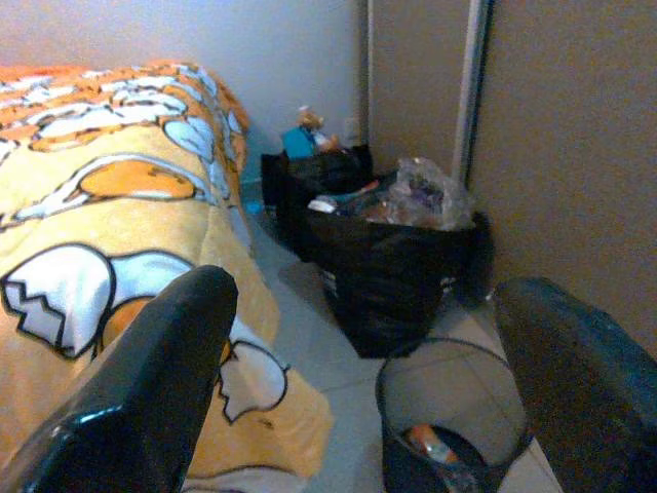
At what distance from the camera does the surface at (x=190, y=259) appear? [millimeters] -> The camera is 482 mm from the surface at (x=190, y=259).
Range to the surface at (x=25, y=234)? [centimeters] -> I'd estimate 41.0 cm.
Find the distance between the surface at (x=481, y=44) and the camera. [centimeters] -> Its depth is about 90.9 cm.
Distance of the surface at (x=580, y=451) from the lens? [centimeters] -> Maybe 7.0 cm.
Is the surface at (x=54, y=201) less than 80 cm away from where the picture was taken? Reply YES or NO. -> YES
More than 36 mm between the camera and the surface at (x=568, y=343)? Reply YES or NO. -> YES
